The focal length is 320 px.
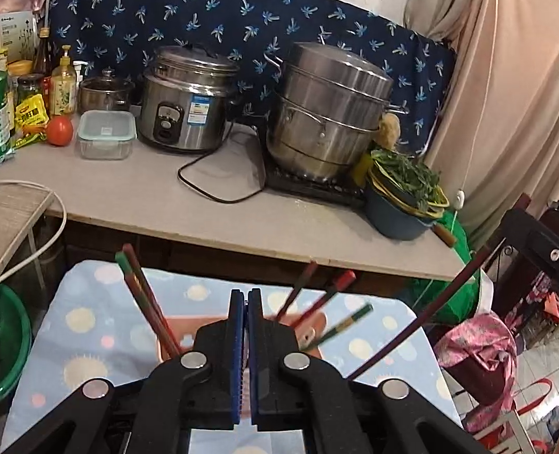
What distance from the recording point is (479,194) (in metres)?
1.179

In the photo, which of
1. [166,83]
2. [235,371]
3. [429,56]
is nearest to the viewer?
[235,371]

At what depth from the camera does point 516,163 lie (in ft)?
3.332

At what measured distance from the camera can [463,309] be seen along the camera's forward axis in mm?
960

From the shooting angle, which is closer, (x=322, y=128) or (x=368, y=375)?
(x=368, y=375)

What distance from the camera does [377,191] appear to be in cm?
77.0

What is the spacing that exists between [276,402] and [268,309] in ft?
1.552

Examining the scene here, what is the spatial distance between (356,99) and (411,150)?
48.9 cm

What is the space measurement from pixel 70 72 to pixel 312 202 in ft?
2.619

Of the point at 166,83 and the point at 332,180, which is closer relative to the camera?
the point at 166,83

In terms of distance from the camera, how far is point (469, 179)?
112.4 centimetres

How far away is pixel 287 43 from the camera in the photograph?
0.900 metres

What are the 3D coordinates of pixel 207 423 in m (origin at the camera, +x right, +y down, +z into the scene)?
(-0.017, 0.049, 0.066)

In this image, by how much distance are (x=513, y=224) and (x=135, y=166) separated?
73.5cm

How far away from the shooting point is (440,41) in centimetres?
94.1

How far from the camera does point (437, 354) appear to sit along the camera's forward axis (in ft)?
3.066

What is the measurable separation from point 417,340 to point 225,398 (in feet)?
2.009

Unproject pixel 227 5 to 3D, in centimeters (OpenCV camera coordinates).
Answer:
(-14.2, -68.2, 79.5)

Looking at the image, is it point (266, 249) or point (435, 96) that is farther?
point (435, 96)

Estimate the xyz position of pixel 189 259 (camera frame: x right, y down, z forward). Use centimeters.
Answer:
(-21.5, 7.9, 74.0)

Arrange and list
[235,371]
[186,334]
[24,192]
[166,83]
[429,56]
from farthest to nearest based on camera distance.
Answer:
[429,56] > [166,83] > [24,192] > [186,334] > [235,371]

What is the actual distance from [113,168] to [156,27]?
52.9 centimetres

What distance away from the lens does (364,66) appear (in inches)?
24.97
